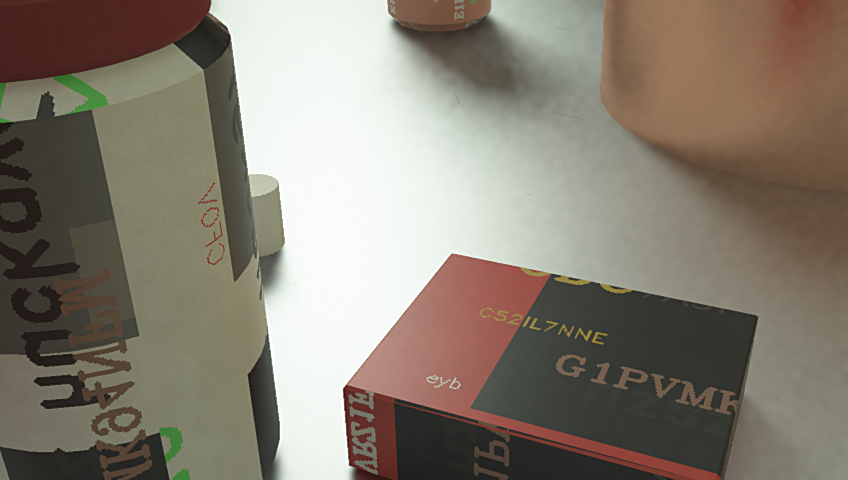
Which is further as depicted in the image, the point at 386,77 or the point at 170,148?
the point at 386,77

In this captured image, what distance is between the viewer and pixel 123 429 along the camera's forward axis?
0.621ft

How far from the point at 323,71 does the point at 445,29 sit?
90mm

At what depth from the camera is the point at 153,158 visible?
16.9 centimetres

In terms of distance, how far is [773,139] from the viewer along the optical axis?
361 millimetres

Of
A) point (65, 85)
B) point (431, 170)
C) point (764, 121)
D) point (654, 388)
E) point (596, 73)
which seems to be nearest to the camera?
point (65, 85)

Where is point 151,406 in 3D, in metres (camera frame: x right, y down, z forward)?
(-0.055, 0.034, 0.190)

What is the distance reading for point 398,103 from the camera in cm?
45.0

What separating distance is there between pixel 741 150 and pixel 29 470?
0.28 meters

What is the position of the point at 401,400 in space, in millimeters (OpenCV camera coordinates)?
(-5, 37, 219)

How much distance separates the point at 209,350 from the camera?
19.5 cm

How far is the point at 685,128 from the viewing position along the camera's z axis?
1.257ft

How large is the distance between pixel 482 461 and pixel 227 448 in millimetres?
58

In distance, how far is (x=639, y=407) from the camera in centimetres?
21.5

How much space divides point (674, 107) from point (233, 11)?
31.6 centimetres

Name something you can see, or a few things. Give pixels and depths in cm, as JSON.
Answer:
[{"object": "box", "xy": [548, 382], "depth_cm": 22.3}]

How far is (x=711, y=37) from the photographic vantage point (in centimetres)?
35.8

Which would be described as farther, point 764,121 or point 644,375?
point 764,121
